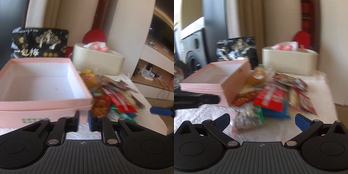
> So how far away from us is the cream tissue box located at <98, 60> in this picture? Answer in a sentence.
The camera is separated from the cream tissue box located at <98, 60> by 40.5 cm.
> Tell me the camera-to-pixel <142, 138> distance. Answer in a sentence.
Pixel <142, 138> has a depth from the camera of 5.8 cm.
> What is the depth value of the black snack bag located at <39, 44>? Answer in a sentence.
The estimated depth of the black snack bag located at <39, 44> from the camera is 33.7 cm.
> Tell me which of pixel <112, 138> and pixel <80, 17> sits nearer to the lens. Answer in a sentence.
Out of pixel <112, 138> and pixel <80, 17>, closest to the camera is pixel <112, 138>.
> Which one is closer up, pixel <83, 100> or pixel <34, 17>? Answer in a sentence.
Between pixel <34, 17> and pixel <83, 100>, the nearer to the camera turns out to be pixel <83, 100>.
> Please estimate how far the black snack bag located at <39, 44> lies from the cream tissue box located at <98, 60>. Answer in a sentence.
Measured in 3D, the distance from the black snack bag located at <39, 44> to the cream tissue box located at <98, 60> is 25.0 cm.
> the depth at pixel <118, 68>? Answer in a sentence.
From the lens, pixel <118, 68> is about 45.3 cm away.
